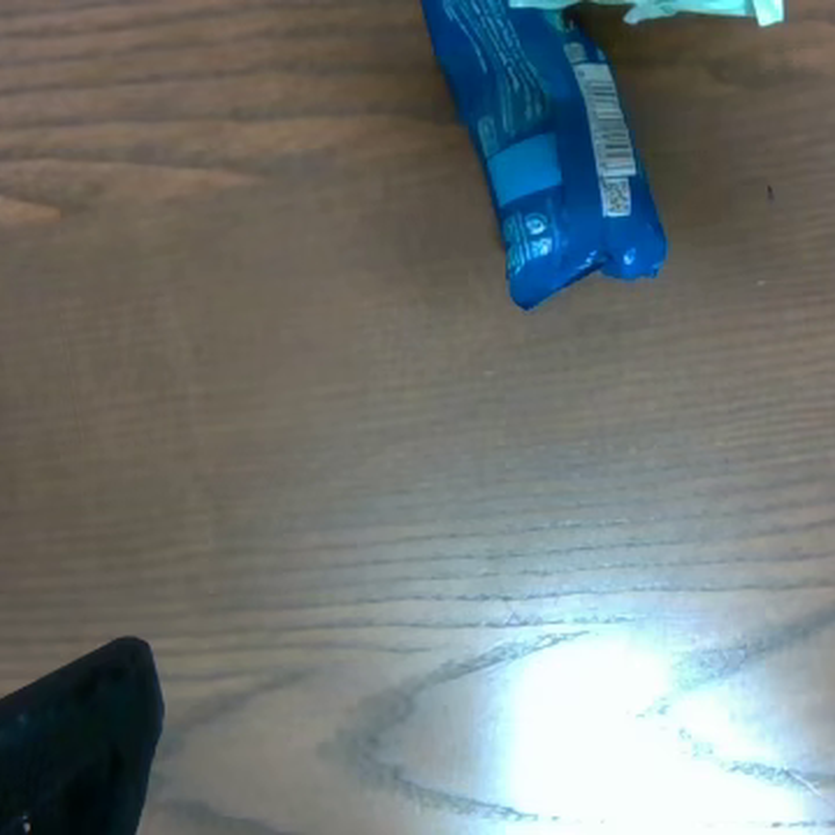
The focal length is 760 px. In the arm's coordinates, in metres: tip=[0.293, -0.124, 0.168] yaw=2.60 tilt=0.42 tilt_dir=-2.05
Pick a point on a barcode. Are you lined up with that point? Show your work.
Barcode: at (594, 82)
Spot straight below the gripper: (522, 495)
Gap right in the image ≈ 0.021 m
Gap up in the image ≈ 0.133 m
Image right, in the arm's axes = (cos(yaw), sin(yaw)) = (cos(2.60), sin(2.60)) = (-0.857, 0.516)
Image up, in the arm's axes = (-sin(yaw), cos(yaw)) = (-0.516, -0.857)
Move = gap right × image right + gap up × image up = 0.021 × (-0.857, 0.516) + 0.133 × (-0.516, -0.857) = (-0.087, -0.103) m
Target = tip + move = (0.293, -0.124) + (-0.087, -0.103) = (0.206, -0.227) m
Length of the move = √((-0.087)² + (-0.103)²) = 0.135 m
Lined up (within 0.02 m)? 0.135 ≥ 0.02, so no
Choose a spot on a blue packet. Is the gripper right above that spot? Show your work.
Blue packet: at (529, 73)
Spot straight below the gripper: (522, 495)
Gap right in the image ≈ 0.001 m
Gap up in the image ≈ 0.136 m
Image right, in the arm's axes = (cos(yaw), sin(yaw)) = (cos(2.60), sin(2.60)) = (-0.857, 0.516)
Image up, in the arm's axes = (-sin(yaw), cos(yaw)) = (-0.516, -0.857)
Move = gap right × image right + gap up × image up = 0.001 × (-0.857, 0.516) + 0.136 × (-0.516, -0.857) = (-0.071, -0.116) m
Target = tip + move = (0.293, -0.124) + (-0.071, -0.116) = (0.222, -0.240) m
Length of the move = √((-0.071)² + (-0.116)²) = 0.136 m
Lined up (within 0.02 m)? 0.136 ≥ 0.02, so no
